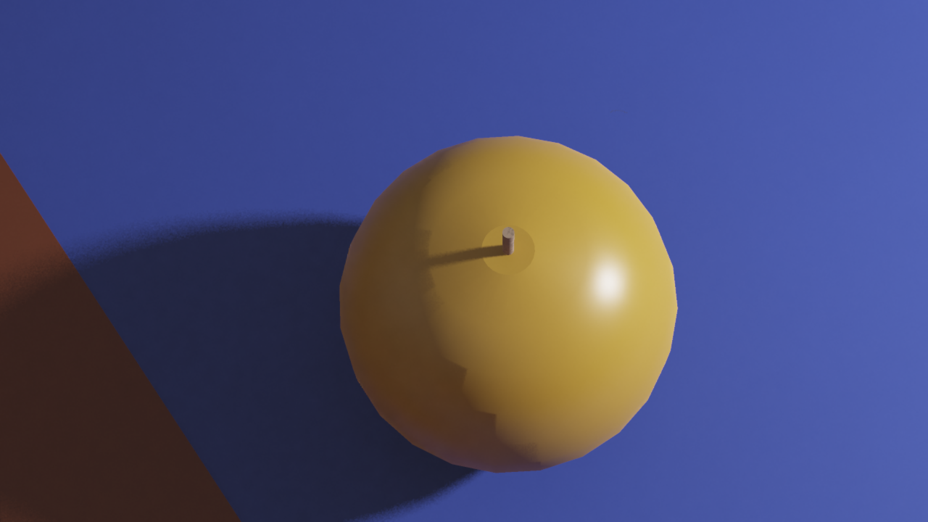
In this picture, how far from the camera is the surface at (155,438) (mm)?
369 mm

Camera-to-surface at (480,462) range (mm)?
324 mm

Find how much deeper the surface at (922,329) is than the surface at (573,280) in this image. Measure in mm.
69 mm

The surface at (483,273) — depth (mm)?
304 mm

